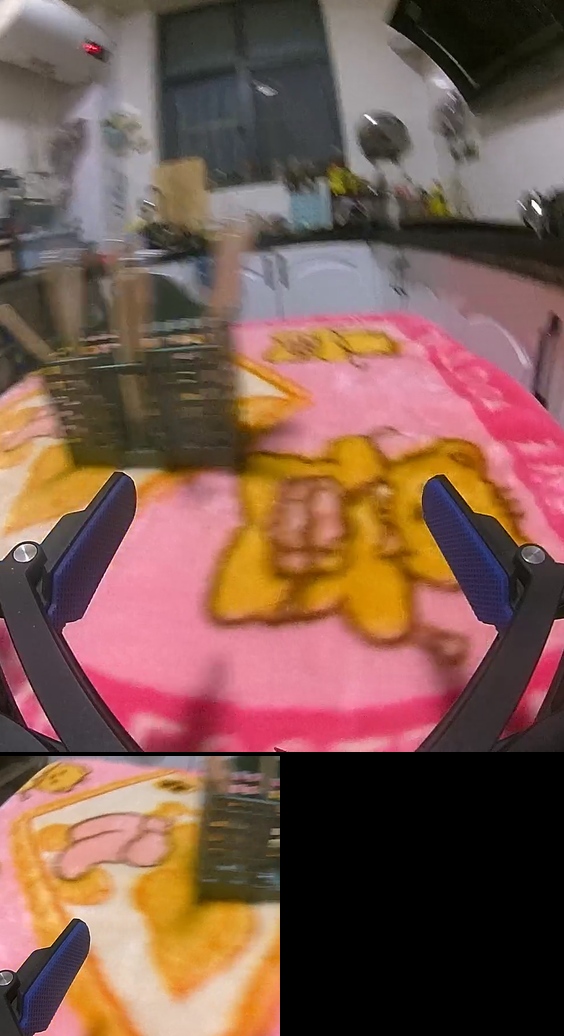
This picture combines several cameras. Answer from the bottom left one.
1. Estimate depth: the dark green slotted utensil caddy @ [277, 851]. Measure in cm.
21.9 centimetres
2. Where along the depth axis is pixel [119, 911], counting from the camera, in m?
0.250 metres
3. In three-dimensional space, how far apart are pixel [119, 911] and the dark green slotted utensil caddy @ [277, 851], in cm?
15.5 centimetres
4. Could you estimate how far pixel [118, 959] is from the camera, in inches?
8.2 inches
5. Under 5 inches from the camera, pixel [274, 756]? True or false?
false
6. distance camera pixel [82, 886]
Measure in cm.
27.5 centimetres
